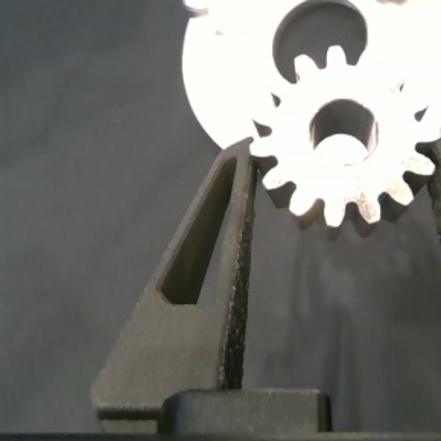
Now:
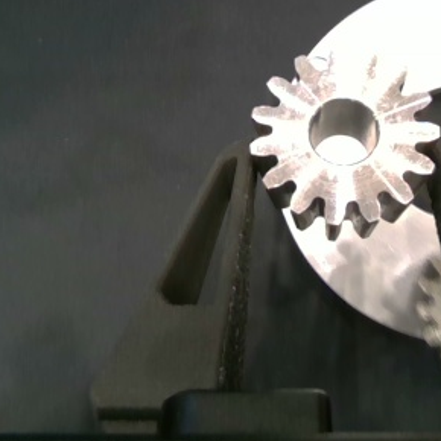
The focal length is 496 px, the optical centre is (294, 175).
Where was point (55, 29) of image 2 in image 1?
[7, 27]
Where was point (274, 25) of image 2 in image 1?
out of view
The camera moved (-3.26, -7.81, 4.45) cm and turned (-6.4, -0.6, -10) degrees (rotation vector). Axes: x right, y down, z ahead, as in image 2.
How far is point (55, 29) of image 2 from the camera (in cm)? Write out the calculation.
Same point in image 1: (7, 27)
Lens distortion: small
Corrected for the turn = (7, 27) rotated by (6.4, 0.6, 10) degrees = (37, -84)
Disparity in y = -84 − 29 = -113 px
Pixels from centre = -84 − 175 = -259 px
Depth = (focal length × move down − pixels from centre × move ahead) / disparity = (496 × (-7.81) − (-259) × 4.45) / (-113) = (-3873.76 − (-1152.55)) / (-113) = -2721.21 / (-113) = 24.1 cm
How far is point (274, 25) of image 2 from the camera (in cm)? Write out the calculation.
Same point in image 1: out of view, so can't triangulate
Estimated depth ≈ 21.7 cm
